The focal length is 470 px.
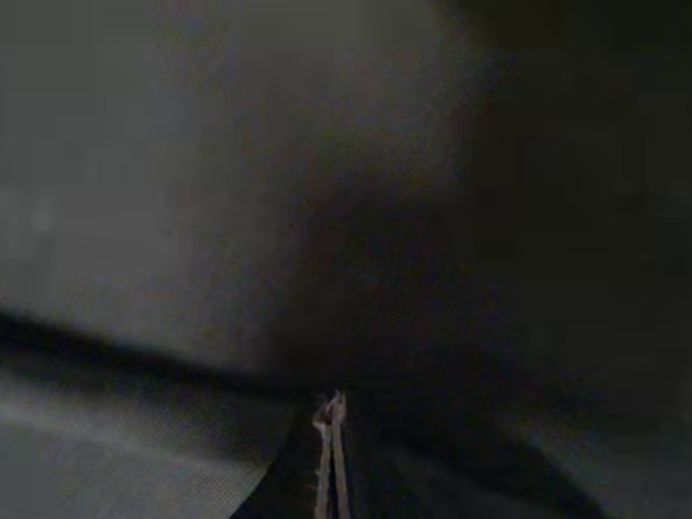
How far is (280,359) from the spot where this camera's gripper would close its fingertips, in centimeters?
1.8

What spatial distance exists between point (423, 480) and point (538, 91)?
0.298 ft

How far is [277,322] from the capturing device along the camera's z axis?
102 millimetres

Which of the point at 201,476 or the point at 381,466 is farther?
the point at 201,476

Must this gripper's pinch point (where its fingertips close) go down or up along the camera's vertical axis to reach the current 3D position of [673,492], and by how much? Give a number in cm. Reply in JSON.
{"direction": "down", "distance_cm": 2.0}

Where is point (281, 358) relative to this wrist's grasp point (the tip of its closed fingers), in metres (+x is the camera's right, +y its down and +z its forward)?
(-0.011, -0.013, 0.007)

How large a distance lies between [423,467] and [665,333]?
0.210 feet

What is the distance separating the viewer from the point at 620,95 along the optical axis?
0.11 meters

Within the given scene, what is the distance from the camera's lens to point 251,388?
102 millimetres

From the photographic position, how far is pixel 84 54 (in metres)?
0.10

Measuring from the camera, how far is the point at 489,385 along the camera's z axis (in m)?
0.11

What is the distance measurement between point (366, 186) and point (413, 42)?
3.5cm

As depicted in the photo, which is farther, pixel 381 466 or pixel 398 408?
pixel 398 408

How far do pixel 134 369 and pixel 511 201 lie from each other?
0.304 feet

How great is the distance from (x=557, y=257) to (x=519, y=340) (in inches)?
0.83

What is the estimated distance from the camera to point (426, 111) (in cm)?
10.7

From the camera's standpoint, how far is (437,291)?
0.10 m

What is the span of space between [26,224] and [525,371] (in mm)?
117

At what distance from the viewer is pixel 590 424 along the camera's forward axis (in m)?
0.11

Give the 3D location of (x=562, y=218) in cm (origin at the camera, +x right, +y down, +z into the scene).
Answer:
(5.0, -0.9, 10.8)

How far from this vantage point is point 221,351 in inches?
4.00

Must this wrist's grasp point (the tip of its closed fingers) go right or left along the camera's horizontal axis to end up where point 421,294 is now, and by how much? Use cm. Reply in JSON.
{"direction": "right", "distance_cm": 2.0}

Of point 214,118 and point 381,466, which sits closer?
point 381,466

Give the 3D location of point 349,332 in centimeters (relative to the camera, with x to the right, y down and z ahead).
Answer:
(0.1, 1.6, 10.2)

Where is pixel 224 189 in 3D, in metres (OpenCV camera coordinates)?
(-0.027, -0.015, 0.102)
